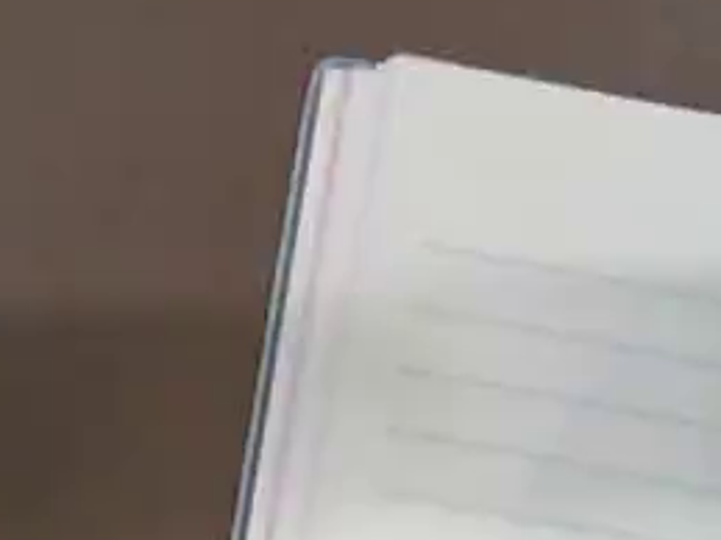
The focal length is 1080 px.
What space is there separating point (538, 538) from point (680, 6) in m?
0.070

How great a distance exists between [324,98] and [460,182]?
0.020 metres

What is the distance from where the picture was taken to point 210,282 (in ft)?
0.462

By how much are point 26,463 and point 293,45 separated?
6.5 centimetres

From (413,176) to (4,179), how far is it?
0.053 meters

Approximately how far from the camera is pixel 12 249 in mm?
141

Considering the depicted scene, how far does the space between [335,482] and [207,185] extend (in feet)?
0.137

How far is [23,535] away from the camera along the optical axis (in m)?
0.141

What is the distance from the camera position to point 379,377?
0.447 feet

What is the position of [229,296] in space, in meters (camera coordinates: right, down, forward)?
(-0.017, 0.004, 0.141)

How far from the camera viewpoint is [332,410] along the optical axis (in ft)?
0.448

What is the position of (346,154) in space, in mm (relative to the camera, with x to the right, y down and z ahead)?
(-2, -14, 138)

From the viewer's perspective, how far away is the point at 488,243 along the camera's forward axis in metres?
0.136

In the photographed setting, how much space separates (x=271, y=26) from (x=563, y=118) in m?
0.039

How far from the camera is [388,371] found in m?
0.136

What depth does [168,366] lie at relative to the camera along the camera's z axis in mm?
141

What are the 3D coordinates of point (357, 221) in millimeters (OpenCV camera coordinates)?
(0, -6, 137)

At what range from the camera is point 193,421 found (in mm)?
141
